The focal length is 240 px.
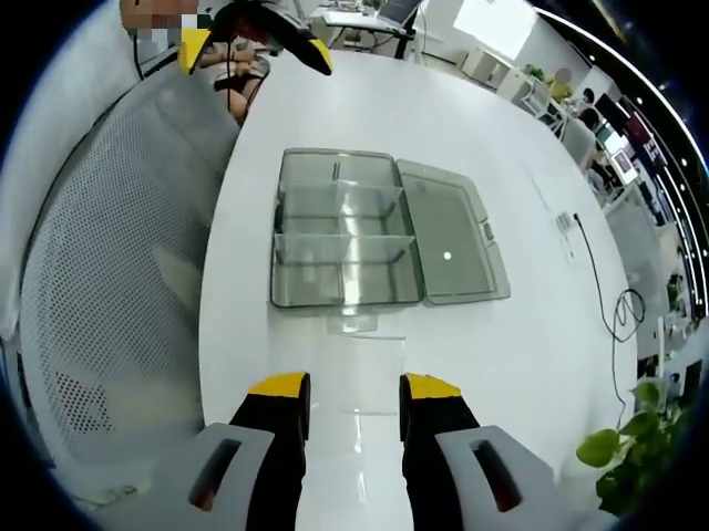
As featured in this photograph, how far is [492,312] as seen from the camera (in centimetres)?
23.8

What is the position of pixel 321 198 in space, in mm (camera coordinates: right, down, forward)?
(-32, -68, 215)

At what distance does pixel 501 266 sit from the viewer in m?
0.23

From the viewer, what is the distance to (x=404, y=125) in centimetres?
34.3

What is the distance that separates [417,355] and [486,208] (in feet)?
0.79

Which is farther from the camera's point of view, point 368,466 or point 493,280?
point 493,280

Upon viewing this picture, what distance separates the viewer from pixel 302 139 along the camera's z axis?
11.20 inches

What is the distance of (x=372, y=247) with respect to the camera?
199 mm

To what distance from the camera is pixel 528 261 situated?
0.926ft

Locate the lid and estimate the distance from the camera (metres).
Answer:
[449,232], 0.235 metres

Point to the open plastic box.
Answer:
(334, 302)

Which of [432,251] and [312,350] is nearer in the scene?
[312,350]

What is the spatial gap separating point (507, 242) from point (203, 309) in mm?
384

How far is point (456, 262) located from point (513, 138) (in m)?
0.52

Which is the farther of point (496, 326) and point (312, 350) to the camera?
point (496, 326)

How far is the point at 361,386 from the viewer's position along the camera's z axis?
0.614 feet

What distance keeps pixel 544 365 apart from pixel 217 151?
0.54 meters

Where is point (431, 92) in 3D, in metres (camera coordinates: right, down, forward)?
(0.191, -0.448, 0.441)

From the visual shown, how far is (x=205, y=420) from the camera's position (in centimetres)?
14.5
